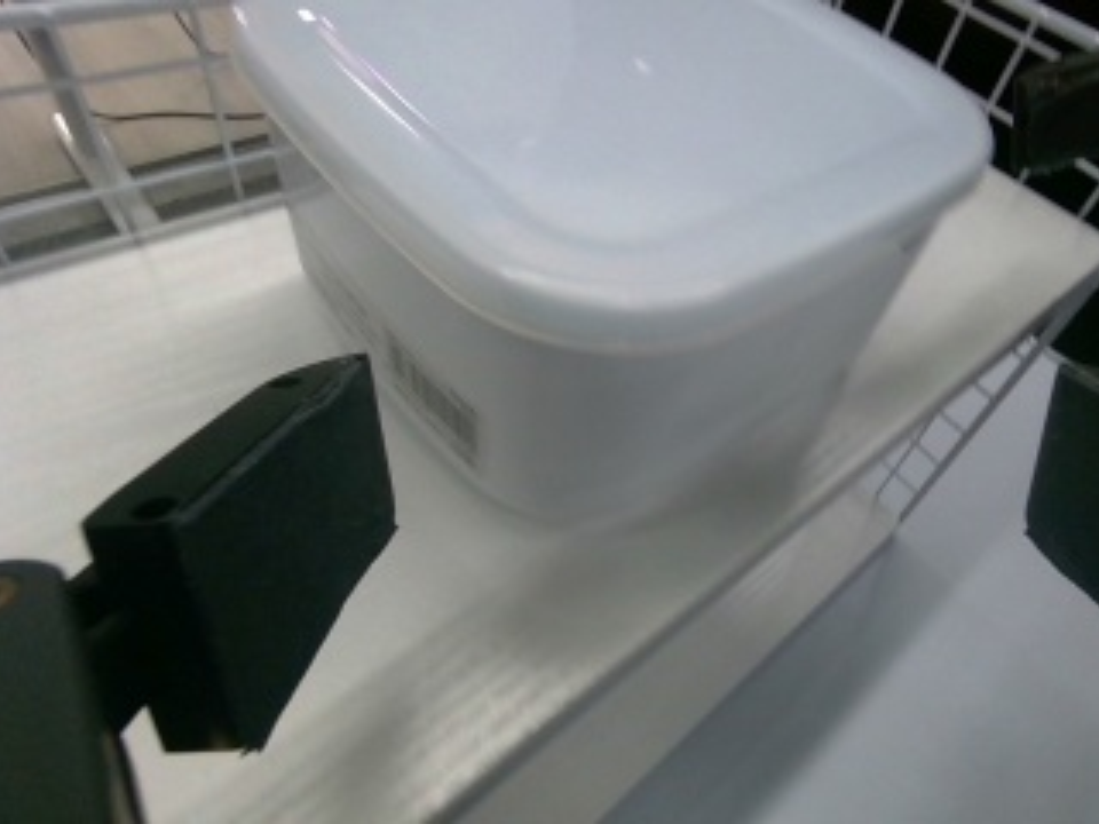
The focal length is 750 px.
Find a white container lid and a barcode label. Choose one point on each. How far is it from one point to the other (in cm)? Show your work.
White container lid: pixel (712, 183), depth ~ 12.4 cm
Barcode label: pixel (434, 399), depth ~ 14.2 cm
Offset in the image plane ~ 6.3 cm
Depth offset = 14.2 - 12.4 = 1.8 cm
Straight-line distance = sqrt(offset in the image plane**2 + depth offset**2) = sqrt(6.3**2 + 1.8**2) = 6.6 cm
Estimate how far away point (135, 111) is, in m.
1.53
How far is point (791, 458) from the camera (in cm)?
16.9
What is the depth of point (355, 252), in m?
0.14
